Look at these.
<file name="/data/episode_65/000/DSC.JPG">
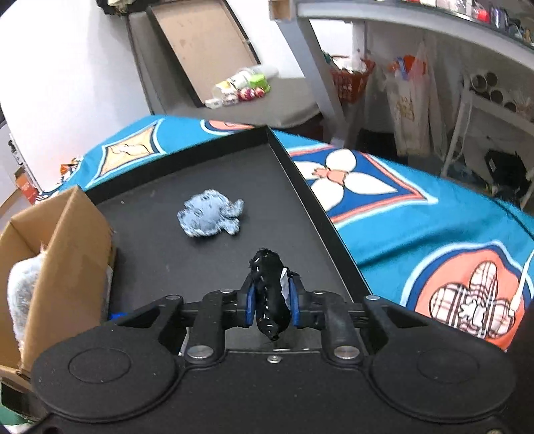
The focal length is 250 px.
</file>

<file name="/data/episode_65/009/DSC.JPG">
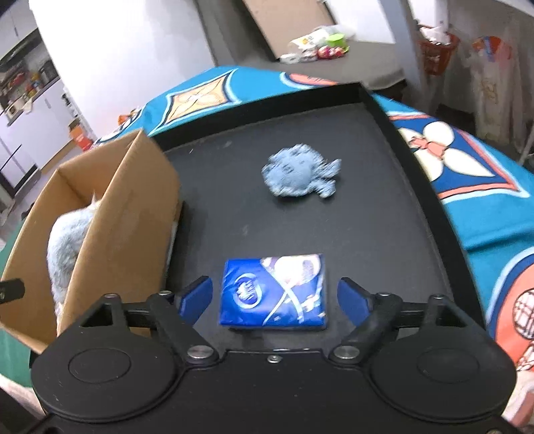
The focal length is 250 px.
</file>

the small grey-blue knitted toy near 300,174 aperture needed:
7.3 cm
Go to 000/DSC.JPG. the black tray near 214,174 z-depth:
33.2 cm
